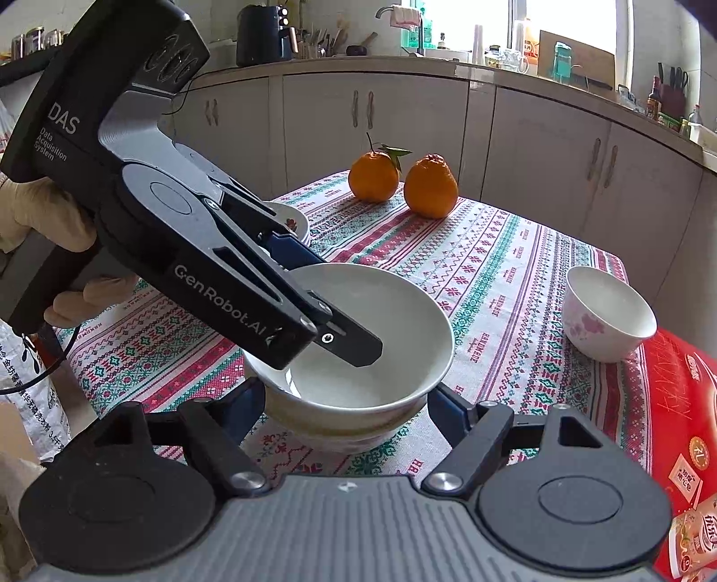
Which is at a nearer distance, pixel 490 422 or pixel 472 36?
pixel 490 422

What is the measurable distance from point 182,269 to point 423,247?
34.7 centimetres

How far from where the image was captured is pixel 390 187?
1.597 ft

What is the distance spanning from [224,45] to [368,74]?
0.857 m

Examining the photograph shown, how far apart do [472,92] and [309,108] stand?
0.629m

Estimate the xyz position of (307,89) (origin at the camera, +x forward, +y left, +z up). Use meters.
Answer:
(1.088, 0.155, 0.844)

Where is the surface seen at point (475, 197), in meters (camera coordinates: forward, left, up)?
(1.032, -0.434, 0.373)

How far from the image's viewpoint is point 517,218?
496 millimetres

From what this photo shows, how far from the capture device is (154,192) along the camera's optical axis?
0.085 m

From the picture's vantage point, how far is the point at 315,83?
3.464 ft

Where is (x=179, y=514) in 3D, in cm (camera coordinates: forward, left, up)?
(4.1, 2.7, -3.4)

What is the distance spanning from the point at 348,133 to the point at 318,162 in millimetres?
195

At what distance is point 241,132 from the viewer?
1355mm

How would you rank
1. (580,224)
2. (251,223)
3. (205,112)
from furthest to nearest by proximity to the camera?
(205,112)
(580,224)
(251,223)

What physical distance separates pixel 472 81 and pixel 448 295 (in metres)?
0.887

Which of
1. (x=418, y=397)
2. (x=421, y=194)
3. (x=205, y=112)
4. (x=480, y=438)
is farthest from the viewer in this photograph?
(x=205, y=112)

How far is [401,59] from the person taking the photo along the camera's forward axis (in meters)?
0.849

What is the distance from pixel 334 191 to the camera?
1.776ft

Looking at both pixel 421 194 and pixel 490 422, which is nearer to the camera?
pixel 490 422

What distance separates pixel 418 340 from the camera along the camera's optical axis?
0.178 metres

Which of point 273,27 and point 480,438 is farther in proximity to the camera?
point 273,27

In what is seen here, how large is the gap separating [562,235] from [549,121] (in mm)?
582

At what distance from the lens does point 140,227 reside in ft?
0.254
